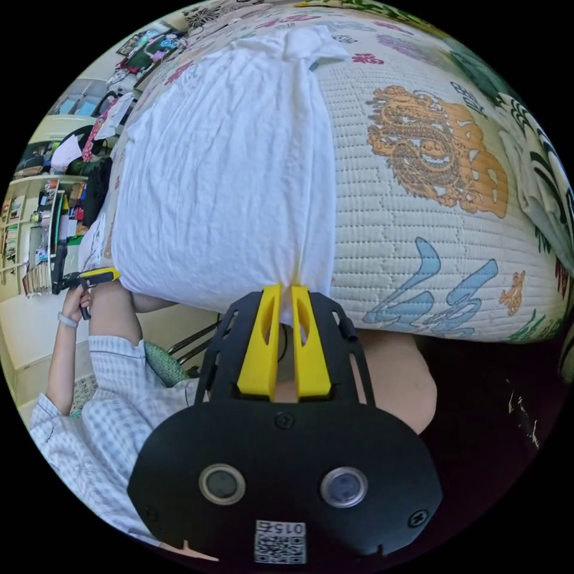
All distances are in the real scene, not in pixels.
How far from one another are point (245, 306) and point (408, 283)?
130 millimetres

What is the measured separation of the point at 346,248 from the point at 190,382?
37.0 centimetres

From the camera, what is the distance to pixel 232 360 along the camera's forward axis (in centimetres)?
6.9

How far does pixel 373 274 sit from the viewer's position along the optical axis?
0.429 ft

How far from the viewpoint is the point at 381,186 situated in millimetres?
112

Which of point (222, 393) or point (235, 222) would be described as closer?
point (222, 393)

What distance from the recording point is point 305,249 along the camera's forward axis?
14.5cm

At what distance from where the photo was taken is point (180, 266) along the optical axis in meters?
0.212

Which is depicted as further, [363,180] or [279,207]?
[279,207]

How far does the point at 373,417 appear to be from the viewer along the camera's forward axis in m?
0.043

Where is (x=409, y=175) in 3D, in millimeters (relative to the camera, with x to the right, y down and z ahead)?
(103, -100, 101)

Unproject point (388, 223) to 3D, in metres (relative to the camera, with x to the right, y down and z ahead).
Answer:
(0.081, -0.056, 0.116)

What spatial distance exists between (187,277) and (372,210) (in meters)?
0.239

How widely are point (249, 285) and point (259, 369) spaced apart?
123 mm

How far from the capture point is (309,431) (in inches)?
1.63

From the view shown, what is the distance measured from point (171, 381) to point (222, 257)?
309mm

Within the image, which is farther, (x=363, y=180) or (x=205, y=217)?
(x=205, y=217)

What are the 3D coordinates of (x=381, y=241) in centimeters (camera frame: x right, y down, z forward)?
(7.5, -4.2, 12.1)

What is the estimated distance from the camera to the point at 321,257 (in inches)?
5.60

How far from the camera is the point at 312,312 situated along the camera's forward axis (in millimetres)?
96

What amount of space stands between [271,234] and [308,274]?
51mm

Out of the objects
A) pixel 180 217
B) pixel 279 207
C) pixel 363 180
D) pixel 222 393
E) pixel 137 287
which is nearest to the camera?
pixel 222 393

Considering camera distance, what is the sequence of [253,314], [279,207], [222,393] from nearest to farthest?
[222,393]
[253,314]
[279,207]
